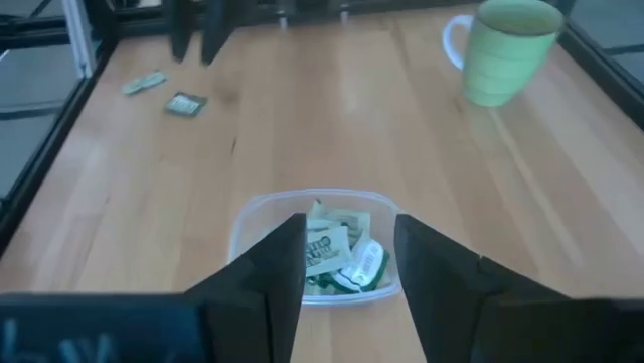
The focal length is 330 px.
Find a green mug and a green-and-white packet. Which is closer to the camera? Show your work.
Green mug: pixel (513, 26), depth ≈ 34.1 cm
Green-and-white packet: pixel (329, 257), depth ≈ 27.1 cm
Depths: 27.1 < 34.1
Closer to the camera: green-and-white packet
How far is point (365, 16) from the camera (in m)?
0.568
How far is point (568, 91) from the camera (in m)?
0.424
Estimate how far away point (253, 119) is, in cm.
42.8
